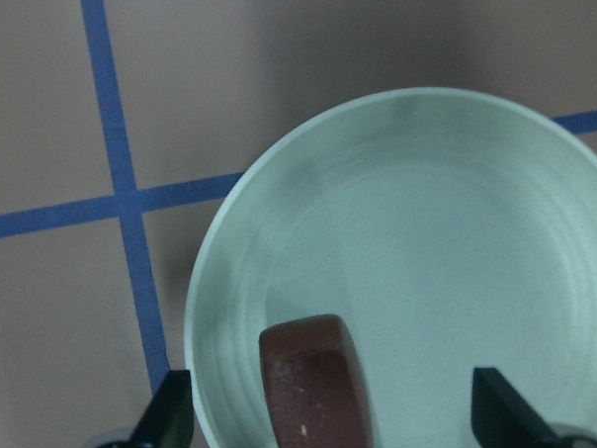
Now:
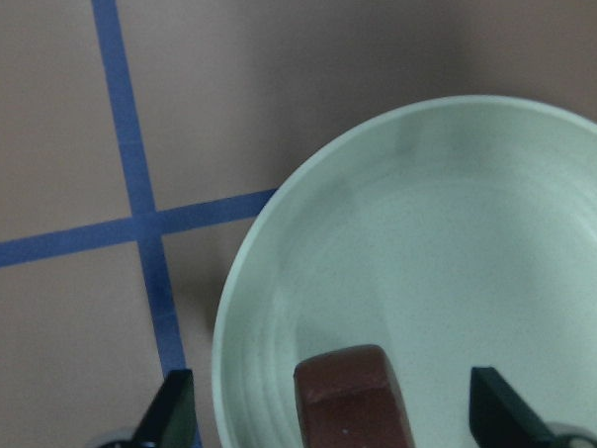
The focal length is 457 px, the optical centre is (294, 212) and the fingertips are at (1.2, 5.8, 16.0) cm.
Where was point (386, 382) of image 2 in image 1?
[339, 346]
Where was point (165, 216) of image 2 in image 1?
[146, 194]
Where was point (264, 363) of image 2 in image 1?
[235, 331]
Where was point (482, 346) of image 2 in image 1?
[439, 319]
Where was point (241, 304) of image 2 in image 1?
[213, 276]
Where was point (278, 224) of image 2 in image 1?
[248, 202]
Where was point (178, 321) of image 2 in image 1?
[156, 293]
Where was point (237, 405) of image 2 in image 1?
[208, 370]
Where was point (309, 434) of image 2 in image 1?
[270, 394]
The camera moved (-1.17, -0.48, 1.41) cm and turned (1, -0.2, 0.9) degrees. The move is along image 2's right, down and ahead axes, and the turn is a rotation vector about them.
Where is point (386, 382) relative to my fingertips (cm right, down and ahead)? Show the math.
In image 1: (339, 346)
Lens distortion: small
Corrected for the turn = (339, 346) rotated by (-1, 0.2, -0.9) degrees = (343, 354)
Shift in x = 343 − 386 = -43 px
Pixels from centre = 343 − 294 = 49 px
Depth = (focal length × move right − pixels from centre × move ahead) ÷ shift = (457 × (-1.17) − 49 × 1.41) ÷ (-43) = (-534.69 − 69.09) ÷ (-43) = -603.78 ÷ (-43) = 14.0 cm
Right of the camera = (x − centre x) × depth ÷ focal length = (386 − 294) × 14.0 ÷ 457 = 2.8 cm
Down from the camera = (y − centre y) × depth ÷ focal length = (382 − 212) × 14.0 ÷ 457 = 5.2 cm
From the fingertips = (right, down, depth) − fingertips = (2.8, 5.2, 14.0) − (1.2, 5.8, 16.0) = (1.6, -0.6, -2.0) cm
Would the fingertips close on that exact spot? yes
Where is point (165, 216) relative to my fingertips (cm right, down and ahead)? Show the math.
In image 1: (146, 194)
Lens distortion: small
Corrected for the turn = (146, 194) rotated by (-1, 0.2, -0.9) degrees = (148, 204)
Shift in x = 148 − 165 = -17 px
Pixels from centre = 148 − 294 = -146 px
Depth = (focal length × move right − pixels from centre × move ahead) ÷ shift = (457 × (-1.17) − (-146) × 1.41) ÷ (-17) = (-534.69 − (-205.86)) ÷ (-17) = -328.83 ÷ (-17) = 19.3 cm
Right of the camera = (x − centre x) × depth ÷ focal length = (165 − 294) × 19.3 ÷ 457 = -5.4 cm
Down from the camera = (y − centre y) × depth ÷ focal length = (216 − 212) × 19.3 ÷ 457 = 0.2 cm
From the fingertips = (right, down, depth) − fingertips = (-5.4, 0.2, 19.3) − (1.2, 5.8, 16.0) = (-6.6, -5.6, 3.3) cm
Would the fingertips close on that exact spot? no
